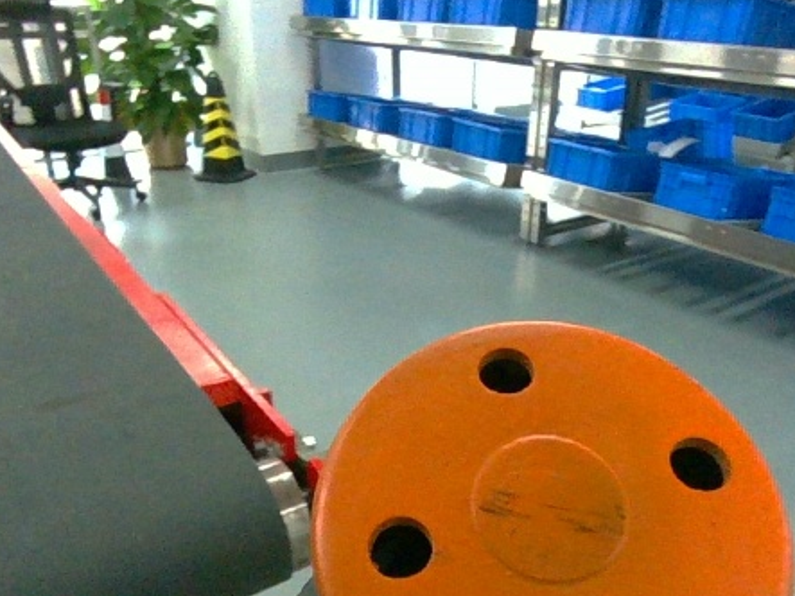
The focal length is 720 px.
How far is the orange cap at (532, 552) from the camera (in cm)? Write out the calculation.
Physical span: about 4.3 cm
Opposite edges: (314, 552), (790, 552)
Span in the image = 790 - 314 = 476 px
Depth = focal length * physical span / span in the image = 720 * 4.3 / 476 = 6.5 cm
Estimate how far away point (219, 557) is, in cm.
45.0
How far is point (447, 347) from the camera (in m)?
0.073
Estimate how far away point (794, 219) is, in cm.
233.2
